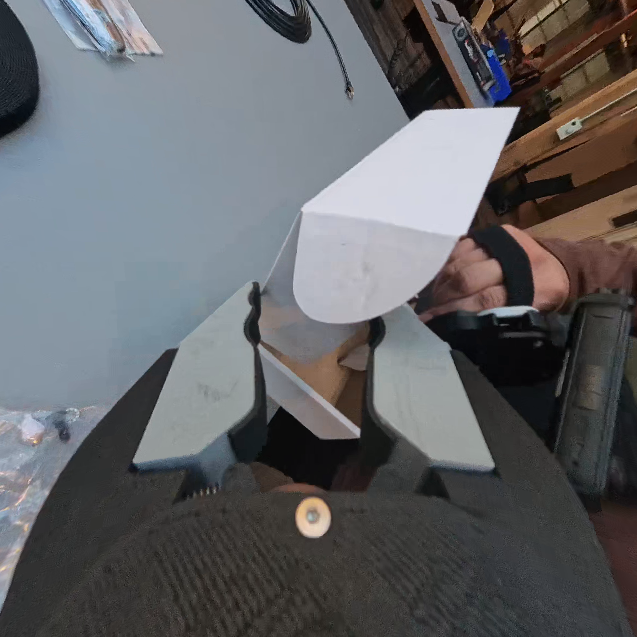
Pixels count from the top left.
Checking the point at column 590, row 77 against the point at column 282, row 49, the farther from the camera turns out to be the point at column 590, row 77.
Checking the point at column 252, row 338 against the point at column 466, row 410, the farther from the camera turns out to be the point at column 252, row 338.
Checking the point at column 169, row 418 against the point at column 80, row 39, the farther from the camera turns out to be the point at column 80, row 39.
